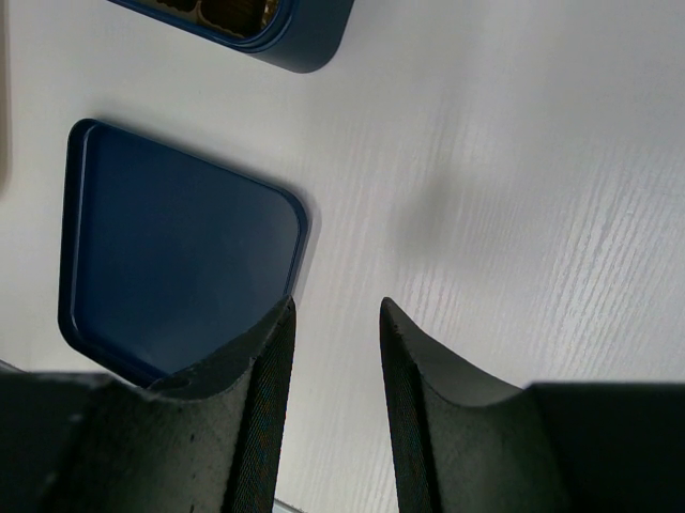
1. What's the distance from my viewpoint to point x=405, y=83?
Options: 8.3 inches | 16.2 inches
8.3 inches
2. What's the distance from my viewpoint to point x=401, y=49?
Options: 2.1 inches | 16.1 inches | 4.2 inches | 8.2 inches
8.2 inches
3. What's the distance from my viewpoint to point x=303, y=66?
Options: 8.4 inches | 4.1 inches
8.4 inches
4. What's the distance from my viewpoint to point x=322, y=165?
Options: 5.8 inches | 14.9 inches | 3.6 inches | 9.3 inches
9.3 inches
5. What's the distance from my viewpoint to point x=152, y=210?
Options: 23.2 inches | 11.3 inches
11.3 inches
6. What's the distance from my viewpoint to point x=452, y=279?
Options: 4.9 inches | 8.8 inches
8.8 inches
